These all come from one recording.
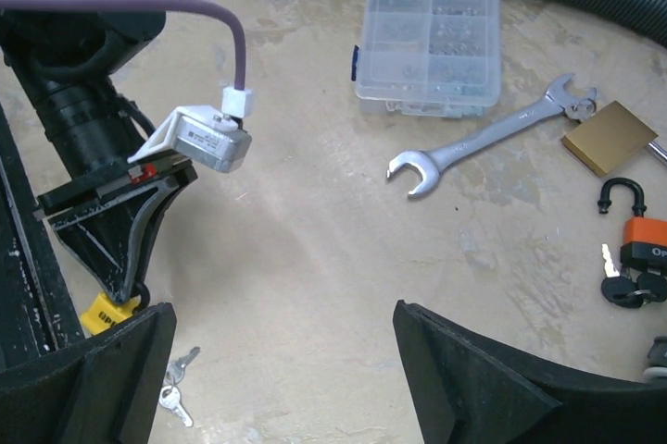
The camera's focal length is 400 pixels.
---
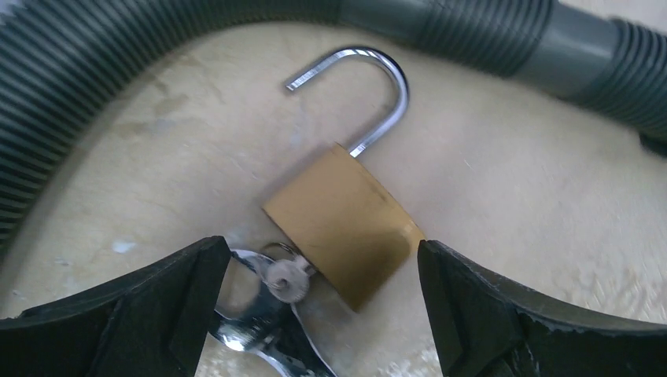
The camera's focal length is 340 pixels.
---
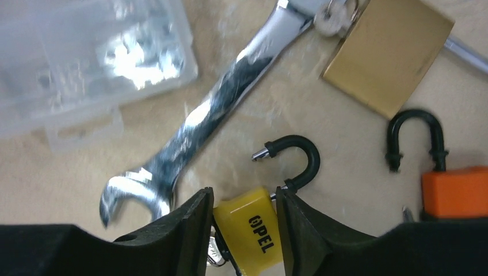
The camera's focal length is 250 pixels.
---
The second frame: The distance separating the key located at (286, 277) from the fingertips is 2.8 cm.
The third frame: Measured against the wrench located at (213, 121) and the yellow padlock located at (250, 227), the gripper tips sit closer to the yellow padlock.
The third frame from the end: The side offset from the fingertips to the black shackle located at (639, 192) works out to 32.4 cm right.
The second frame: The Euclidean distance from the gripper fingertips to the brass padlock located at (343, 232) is 1.8 cm.
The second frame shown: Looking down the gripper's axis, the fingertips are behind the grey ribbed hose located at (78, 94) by 4.7 cm.
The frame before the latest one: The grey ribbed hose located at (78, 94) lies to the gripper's left.
